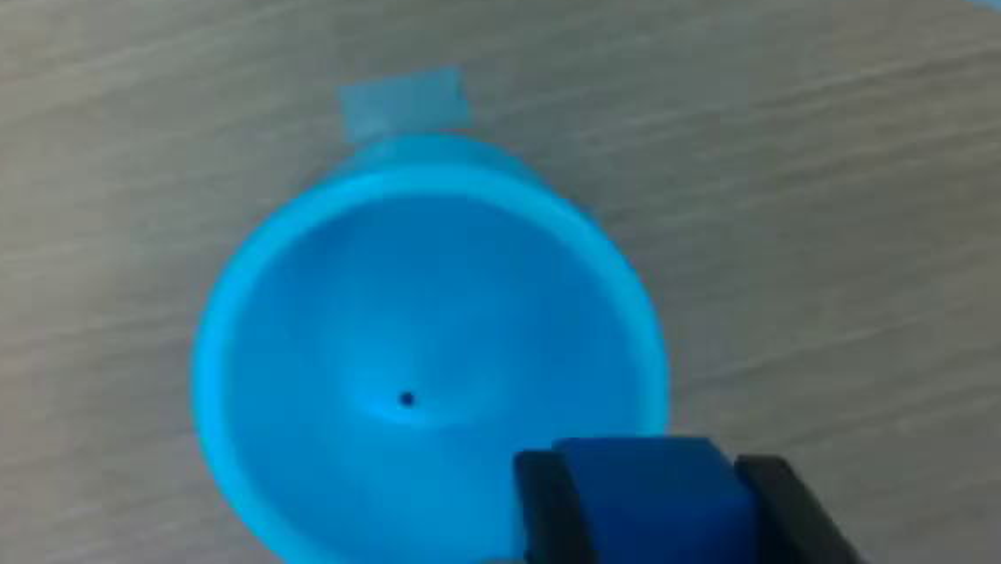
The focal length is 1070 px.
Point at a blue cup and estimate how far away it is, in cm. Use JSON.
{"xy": [429, 318], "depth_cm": 29.4}
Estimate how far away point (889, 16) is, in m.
0.282
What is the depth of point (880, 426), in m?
0.307
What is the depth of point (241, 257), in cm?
21.9
